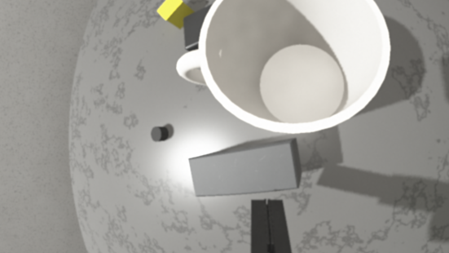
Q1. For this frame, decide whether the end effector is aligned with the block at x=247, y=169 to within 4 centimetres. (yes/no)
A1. yes

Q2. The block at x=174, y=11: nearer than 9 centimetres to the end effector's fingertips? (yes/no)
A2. no

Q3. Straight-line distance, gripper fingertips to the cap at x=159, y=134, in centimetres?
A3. about 14.0 centimetres

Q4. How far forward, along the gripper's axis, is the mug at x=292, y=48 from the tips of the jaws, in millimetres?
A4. about 86 millimetres

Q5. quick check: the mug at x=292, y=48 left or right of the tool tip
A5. right

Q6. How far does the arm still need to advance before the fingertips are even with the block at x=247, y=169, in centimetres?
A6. about 1.9 centimetres

